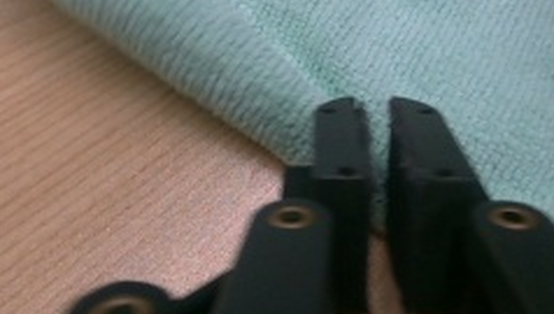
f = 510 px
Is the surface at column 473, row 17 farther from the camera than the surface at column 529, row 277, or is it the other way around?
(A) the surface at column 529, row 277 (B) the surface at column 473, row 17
B
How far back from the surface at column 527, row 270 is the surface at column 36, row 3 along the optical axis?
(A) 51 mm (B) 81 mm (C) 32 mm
B
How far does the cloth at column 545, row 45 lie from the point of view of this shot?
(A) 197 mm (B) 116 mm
B
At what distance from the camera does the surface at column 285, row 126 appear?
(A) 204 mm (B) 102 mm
B
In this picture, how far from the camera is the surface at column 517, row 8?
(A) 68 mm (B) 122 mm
B
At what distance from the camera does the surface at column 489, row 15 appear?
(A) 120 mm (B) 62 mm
A
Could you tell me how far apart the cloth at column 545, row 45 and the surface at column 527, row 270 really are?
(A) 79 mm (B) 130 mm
A
